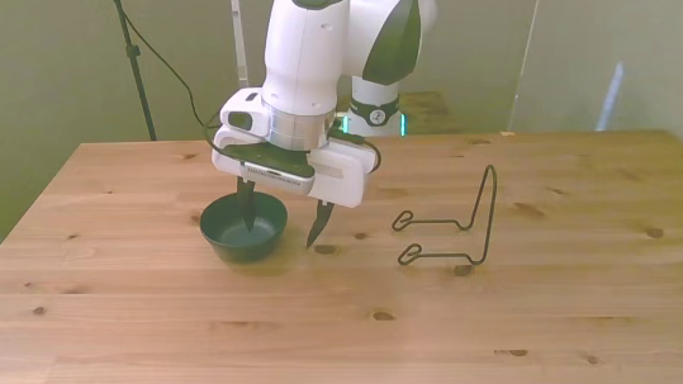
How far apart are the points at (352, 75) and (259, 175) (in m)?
0.169
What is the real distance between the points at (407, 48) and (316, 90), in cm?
12.3
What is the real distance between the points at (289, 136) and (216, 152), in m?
0.119
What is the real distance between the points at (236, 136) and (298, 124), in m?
0.095
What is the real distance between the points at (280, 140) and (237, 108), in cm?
6.4
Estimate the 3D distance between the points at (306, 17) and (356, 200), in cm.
23.1
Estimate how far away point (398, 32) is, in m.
0.560
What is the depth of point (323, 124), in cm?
56.1
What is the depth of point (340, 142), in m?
0.588
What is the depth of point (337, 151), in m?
0.582
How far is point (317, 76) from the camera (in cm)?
51.5
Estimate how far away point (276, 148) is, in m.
0.587
